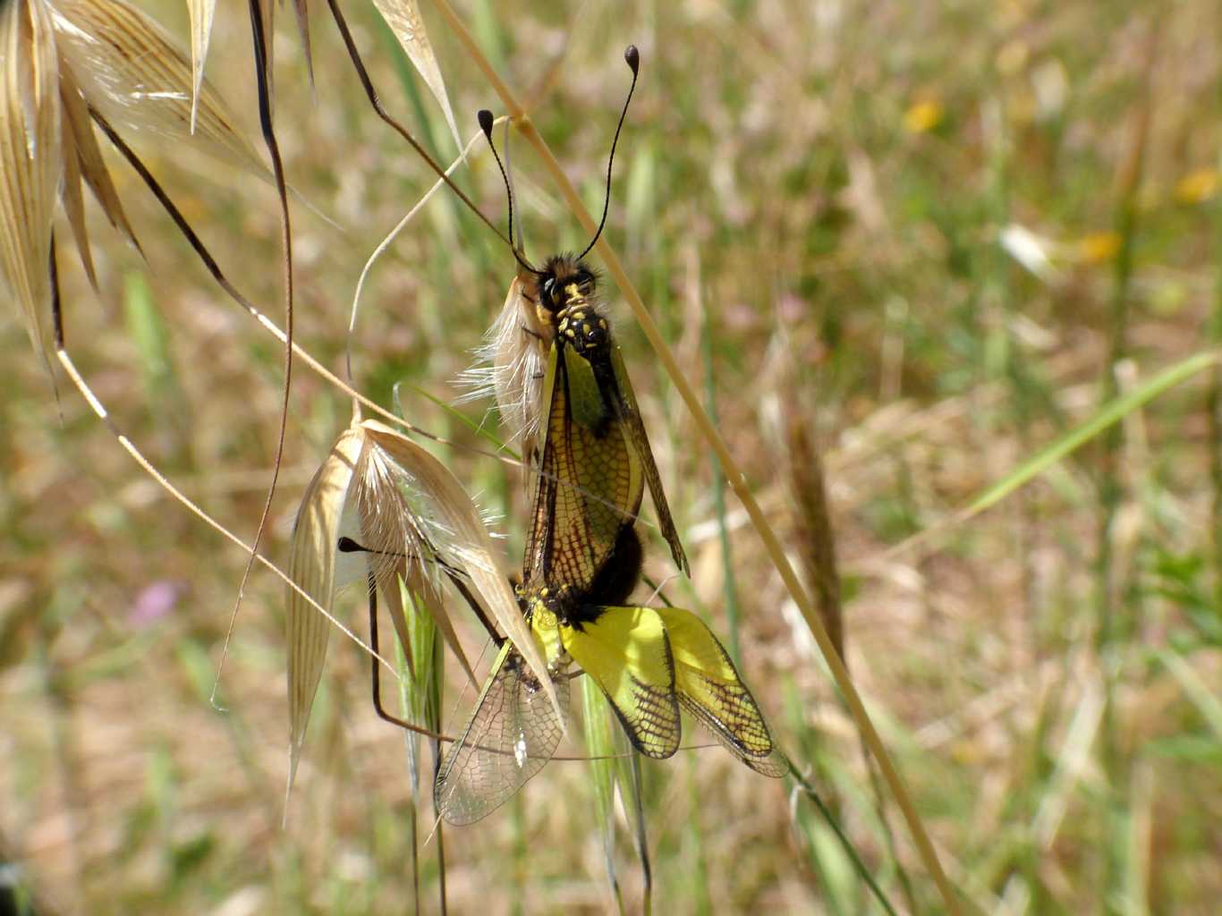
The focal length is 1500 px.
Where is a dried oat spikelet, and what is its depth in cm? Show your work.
Pixel: (394, 552)
Edges: (291, 786), (430, 453)
Apparent size = √((430 - 291)² + (786 - 453)²) = 361 px
Real size ≈ 3.2 cm
Distance = focal length · real size / apparent size = 1500 · 3.2 / 361 = 13.3 cm
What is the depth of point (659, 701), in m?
0.14
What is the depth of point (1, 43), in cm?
12.3
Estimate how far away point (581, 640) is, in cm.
14.2
